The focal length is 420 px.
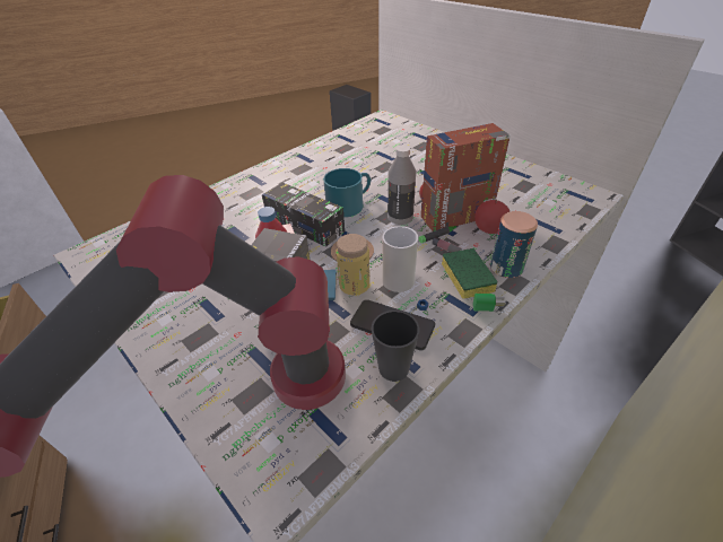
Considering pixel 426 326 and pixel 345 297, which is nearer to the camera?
pixel 426 326

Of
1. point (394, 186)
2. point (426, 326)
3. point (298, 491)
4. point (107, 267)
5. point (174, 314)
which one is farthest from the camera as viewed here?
point (394, 186)

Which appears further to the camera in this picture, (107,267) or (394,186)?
(394,186)

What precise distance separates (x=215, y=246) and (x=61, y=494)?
1.315m

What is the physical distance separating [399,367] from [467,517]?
84.1 centimetres

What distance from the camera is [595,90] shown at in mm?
968

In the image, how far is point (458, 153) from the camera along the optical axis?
0.837m

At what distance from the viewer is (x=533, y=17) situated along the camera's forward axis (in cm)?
98.4

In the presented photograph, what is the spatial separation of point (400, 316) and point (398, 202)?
36.9 cm

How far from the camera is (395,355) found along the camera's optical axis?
611mm

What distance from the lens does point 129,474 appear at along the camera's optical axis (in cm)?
133.1

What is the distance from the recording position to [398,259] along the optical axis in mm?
762

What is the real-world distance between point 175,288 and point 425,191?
0.624 metres

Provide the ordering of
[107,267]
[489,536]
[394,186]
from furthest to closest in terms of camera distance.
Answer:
[489,536] > [394,186] > [107,267]

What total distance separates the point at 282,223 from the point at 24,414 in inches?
24.66

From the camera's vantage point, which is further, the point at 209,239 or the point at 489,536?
the point at 489,536

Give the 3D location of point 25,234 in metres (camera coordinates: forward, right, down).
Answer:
(1.954, -1.571, -0.172)

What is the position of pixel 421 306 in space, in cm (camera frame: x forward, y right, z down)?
(77.8, 11.2, 6.6)

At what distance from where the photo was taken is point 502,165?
897 mm

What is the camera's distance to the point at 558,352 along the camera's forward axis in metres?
1.617

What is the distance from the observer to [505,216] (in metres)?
0.788

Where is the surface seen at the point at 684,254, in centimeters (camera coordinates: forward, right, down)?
(200.5, 154.7, -7.9)

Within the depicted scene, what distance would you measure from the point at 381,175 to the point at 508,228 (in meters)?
0.477
